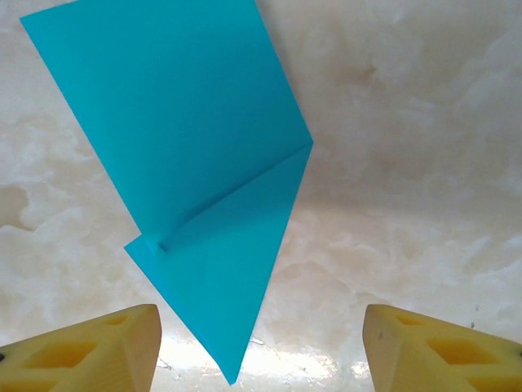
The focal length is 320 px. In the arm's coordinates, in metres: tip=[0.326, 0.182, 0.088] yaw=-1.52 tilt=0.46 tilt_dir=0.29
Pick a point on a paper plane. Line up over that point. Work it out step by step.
Paper plane: at (196, 163)
Spot straight below the gripper: (279, 264)
Offset right in the picture ≈ -0.036 m
Offset up in the picture ≈ 0.052 m
Picture right, in the arm's axes = (cos(yaw), sin(yaw)) = (cos(-1.52), sin(-1.52)) = (0.051, -0.999)
Picture up, in the arm's axes = (-sin(yaw), cos(yaw)) = (0.999, 0.051)
Move = offset right * picture right + offset up * picture up = -0.036 * (0.051, -0.999) + 0.052 * (0.999, 0.051) = (0.050, 0.039) m
Goal = tip + move = (0.326, 0.182) + (0.050, 0.039) = (0.376, 0.221) m
Distance to move = sqrt(0.050^2 + 0.039^2) = 0.063 m
Lined up to begin with (within 0.02 m)? 0.063 >= 0.02, so no
